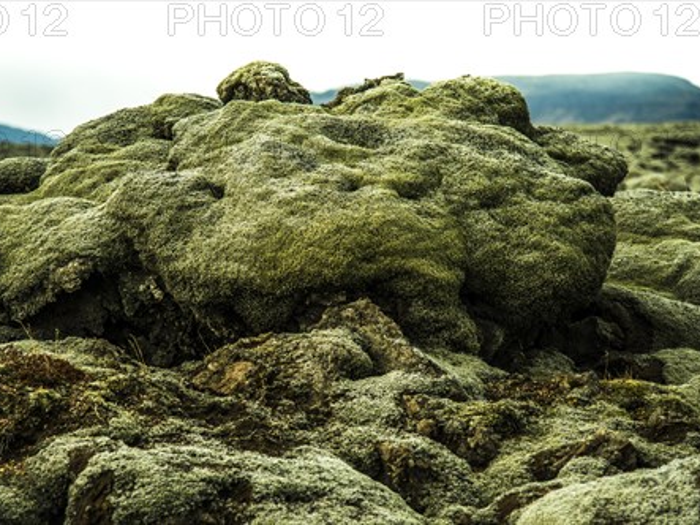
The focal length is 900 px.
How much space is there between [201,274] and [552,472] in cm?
770

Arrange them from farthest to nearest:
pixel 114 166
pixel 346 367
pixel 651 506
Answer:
pixel 114 166 → pixel 346 367 → pixel 651 506

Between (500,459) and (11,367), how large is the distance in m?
6.77

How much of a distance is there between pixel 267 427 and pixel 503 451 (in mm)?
3051

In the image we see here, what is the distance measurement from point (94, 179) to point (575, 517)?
51.7ft

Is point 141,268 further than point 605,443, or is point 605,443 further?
point 141,268

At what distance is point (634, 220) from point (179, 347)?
1684 cm

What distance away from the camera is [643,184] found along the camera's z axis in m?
50.4

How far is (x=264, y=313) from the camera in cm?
1593

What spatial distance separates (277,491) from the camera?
31.9ft

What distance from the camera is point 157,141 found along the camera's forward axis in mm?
23077

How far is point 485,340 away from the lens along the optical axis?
55.6 feet

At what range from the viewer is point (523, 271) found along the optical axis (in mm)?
17564

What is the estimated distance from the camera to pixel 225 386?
13.2 metres

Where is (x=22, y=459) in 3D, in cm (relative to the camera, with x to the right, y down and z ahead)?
(-390, 235, 1066)

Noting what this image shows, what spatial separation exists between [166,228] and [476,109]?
31.2 ft

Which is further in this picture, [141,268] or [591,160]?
[591,160]

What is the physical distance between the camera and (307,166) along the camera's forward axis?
1822 centimetres

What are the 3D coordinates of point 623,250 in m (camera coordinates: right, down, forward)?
(7.86, -0.34, 26.24)

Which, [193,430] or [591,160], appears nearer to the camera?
[193,430]

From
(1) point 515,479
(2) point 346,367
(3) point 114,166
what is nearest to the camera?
(1) point 515,479

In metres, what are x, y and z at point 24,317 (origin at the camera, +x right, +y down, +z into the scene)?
(-6.18, 1.03, 16.96)

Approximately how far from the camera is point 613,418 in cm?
1259
